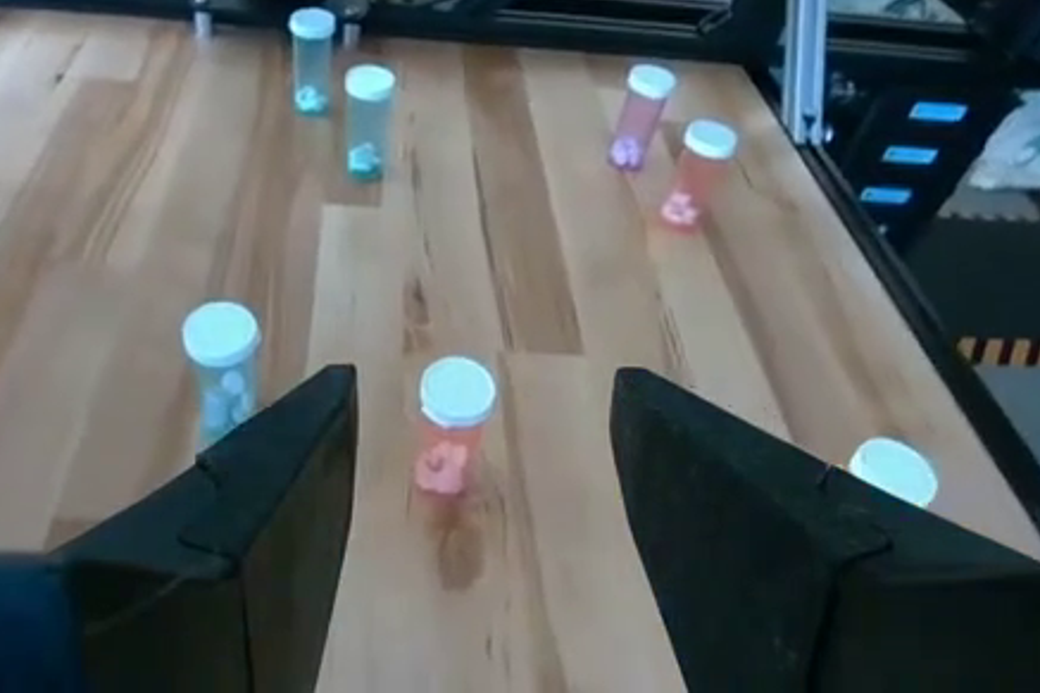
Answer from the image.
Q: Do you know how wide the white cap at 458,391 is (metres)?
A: 0.026 metres
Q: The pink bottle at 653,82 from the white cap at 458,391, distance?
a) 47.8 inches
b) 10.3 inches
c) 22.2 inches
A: b
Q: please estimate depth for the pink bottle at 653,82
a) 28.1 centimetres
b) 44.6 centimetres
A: b
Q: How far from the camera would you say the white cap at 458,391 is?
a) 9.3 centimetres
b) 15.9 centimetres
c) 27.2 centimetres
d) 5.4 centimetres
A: c
